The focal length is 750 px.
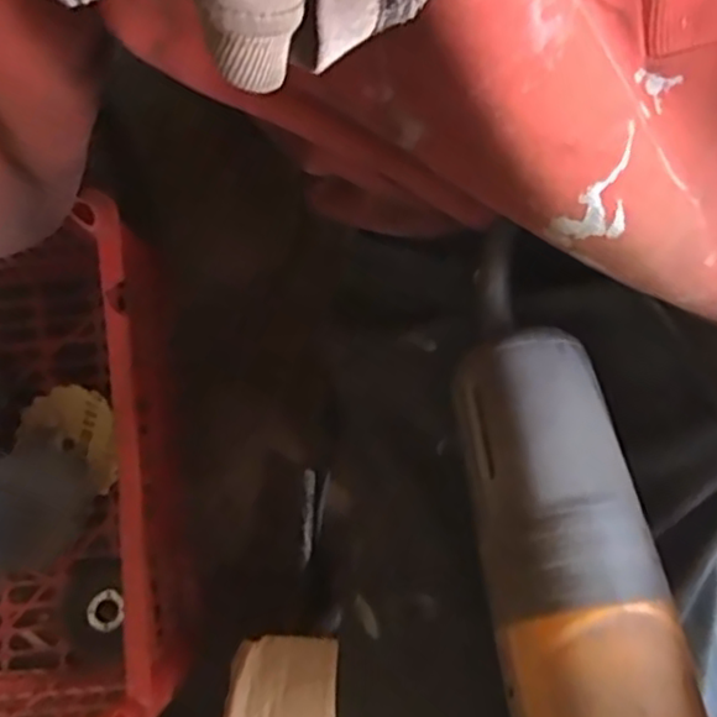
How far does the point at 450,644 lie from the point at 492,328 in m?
0.12

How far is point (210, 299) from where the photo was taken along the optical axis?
2.058 feet

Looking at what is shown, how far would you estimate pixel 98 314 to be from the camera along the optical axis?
22.17 inches

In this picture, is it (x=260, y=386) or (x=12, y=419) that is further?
(x=260, y=386)

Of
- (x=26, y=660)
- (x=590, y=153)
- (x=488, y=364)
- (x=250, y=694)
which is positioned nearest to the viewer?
(x=590, y=153)

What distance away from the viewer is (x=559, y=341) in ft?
0.92

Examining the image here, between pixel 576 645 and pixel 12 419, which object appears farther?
pixel 12 419

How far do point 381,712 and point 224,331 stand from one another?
38.7 centimetres

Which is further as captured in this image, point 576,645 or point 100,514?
point 100,514

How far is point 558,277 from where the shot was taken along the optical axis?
0.988ft

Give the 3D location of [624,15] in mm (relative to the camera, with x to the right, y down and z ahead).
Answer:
(75, -97, 212)

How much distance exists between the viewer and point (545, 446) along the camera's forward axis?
257 millimetres

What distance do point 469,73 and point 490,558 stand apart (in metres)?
0.16

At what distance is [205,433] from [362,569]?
0.30 m

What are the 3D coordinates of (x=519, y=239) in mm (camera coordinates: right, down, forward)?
(65, -48, 306)

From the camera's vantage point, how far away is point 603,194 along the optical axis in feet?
0.70

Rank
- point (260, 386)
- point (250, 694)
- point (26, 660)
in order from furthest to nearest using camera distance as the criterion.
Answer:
point (260, 386) > point (26, 660) > point (250, 694)

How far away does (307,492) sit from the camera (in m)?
0.58

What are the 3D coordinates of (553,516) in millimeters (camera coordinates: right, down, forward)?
(63, 51, 246)

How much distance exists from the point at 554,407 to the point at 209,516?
0.37m

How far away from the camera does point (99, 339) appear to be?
1.855ft

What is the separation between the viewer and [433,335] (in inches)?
12.97

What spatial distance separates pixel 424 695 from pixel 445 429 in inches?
4.01
